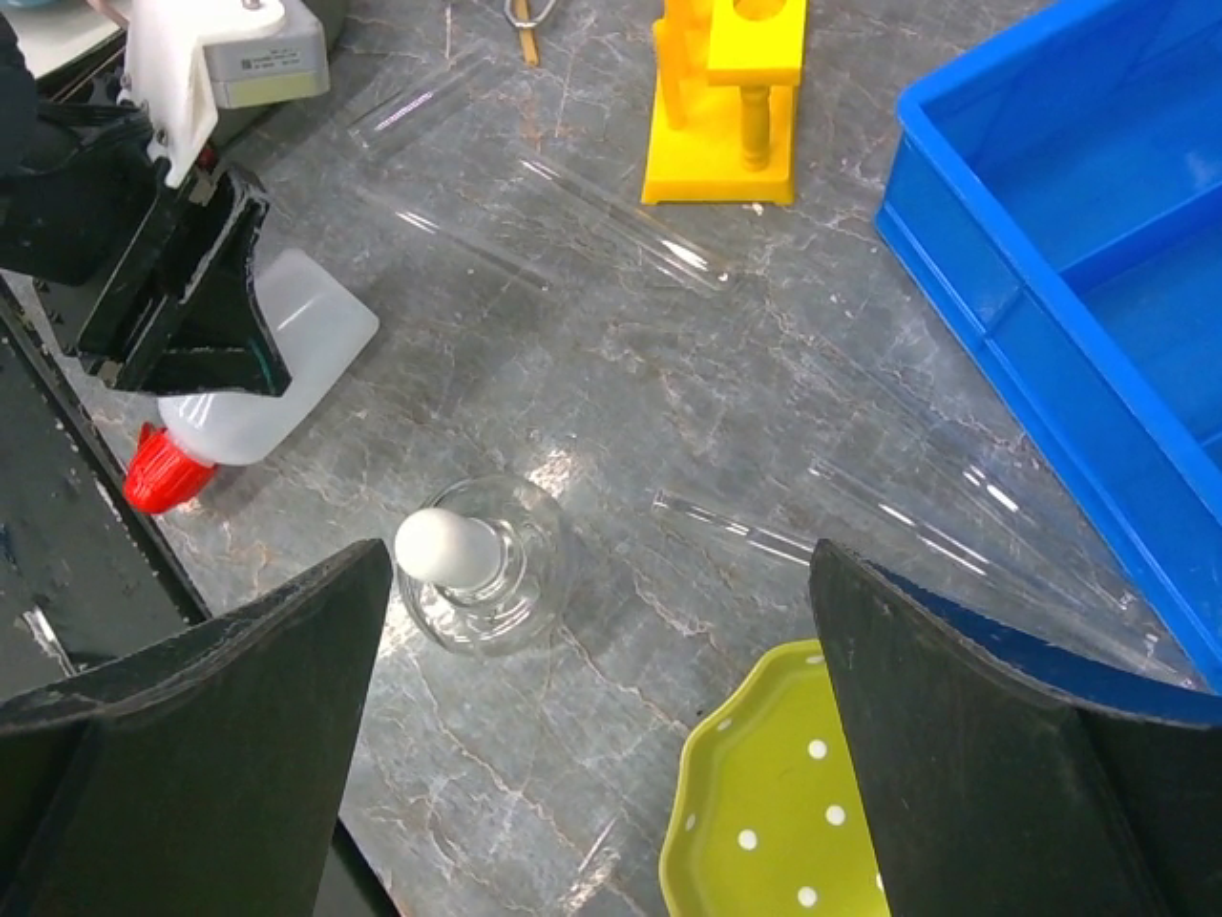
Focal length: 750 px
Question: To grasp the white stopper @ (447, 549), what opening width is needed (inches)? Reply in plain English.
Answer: Measured across, the white stopper @ (447, 549) comes to 1 in.

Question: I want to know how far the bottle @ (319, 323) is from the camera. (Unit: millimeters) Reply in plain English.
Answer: The bottle @ (319, 323) is at a depth of 387 mm.

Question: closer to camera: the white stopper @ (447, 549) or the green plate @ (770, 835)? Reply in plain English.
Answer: Between the white stopper @ (447, 549) and the green plate @ (770, 835), the one closer to the camera is the white stopper.

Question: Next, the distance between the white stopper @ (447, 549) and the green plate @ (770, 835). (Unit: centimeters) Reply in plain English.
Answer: The real-world distance between the white stopper @ (447, 549) and the green plate @ (770, 835) is approximately 18 cm.

